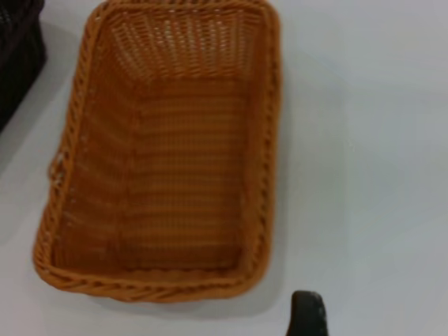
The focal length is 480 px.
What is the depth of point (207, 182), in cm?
49.3
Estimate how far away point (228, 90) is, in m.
0.533
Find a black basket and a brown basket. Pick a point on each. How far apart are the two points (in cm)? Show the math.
Black basket: pixel (21, 45), depth ≈ 51.0 cm
Brown basket: pixel (160, 207), depth ≈ 48.7 cm
Gap across the image ≈ 22.6 cm
Depth gap = 51.0 - 48.7 = 2.3 cm
Straight-line distance = sqrt(gap across the image^2 + depth gap^2) = sqrt(22.6^2 + 2.3^2) = 22.7 cm
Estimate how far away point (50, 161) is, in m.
0.520
